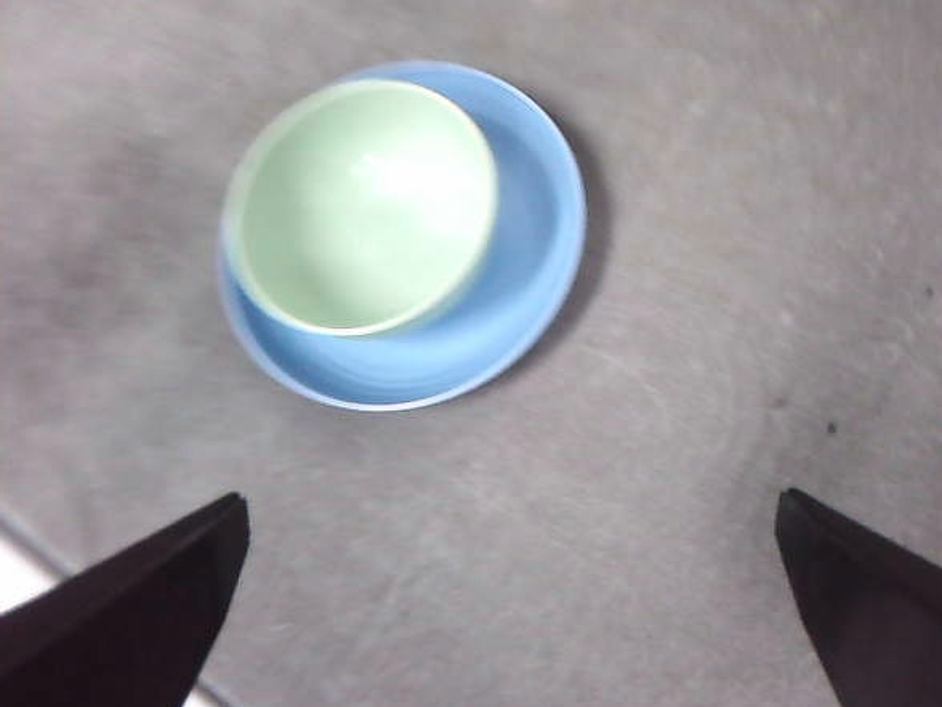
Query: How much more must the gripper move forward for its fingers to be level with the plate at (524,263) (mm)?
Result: 261
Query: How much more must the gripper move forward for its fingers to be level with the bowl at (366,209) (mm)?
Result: 298
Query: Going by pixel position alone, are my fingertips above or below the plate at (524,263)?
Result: below
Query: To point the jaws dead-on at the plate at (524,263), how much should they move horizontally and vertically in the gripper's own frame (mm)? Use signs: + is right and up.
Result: 6, -26
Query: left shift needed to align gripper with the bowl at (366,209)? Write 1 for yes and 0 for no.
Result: 1
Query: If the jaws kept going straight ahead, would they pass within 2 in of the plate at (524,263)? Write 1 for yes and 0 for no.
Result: 1
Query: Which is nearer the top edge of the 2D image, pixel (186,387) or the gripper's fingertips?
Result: pixel (186,387)
